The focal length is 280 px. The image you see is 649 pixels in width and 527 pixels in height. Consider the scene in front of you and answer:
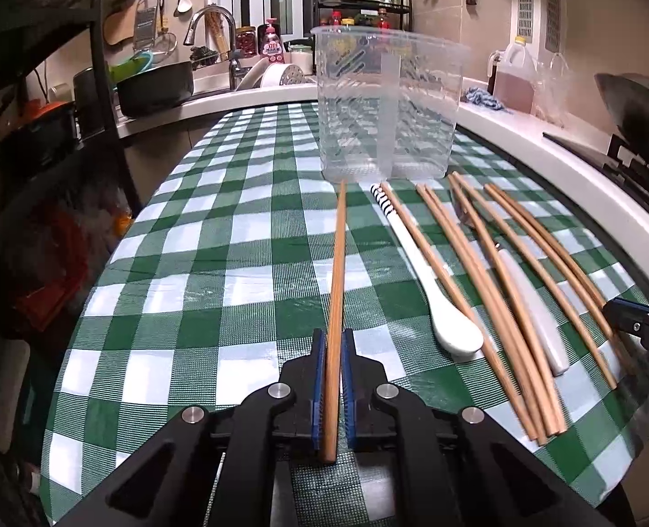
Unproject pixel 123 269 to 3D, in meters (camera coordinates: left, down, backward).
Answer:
(0.159, 0.004, -0.179)

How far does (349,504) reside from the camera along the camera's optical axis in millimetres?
76

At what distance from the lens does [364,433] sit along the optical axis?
63 mm

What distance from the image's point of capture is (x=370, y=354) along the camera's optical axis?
12.8cm

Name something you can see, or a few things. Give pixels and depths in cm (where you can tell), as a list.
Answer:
- checked cloth (225, 253): 18.8 cm
- clear bin (386, 108)

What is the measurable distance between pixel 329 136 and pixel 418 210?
106mm

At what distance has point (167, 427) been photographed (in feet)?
0.186

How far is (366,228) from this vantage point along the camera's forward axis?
0.673ft

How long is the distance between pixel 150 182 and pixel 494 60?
1112 millimetres

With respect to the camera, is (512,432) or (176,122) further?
(176,122)

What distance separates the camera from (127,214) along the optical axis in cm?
68.2

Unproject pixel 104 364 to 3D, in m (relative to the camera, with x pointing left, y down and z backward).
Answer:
(0.131, 0.059, -0.118)

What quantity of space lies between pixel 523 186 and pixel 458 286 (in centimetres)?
23.8

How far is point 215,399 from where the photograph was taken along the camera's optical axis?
0.111 metres

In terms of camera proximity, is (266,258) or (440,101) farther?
(440,101)

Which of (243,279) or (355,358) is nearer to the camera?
(355,358)

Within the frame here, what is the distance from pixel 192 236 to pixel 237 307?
90mm

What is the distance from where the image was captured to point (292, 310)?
151mm
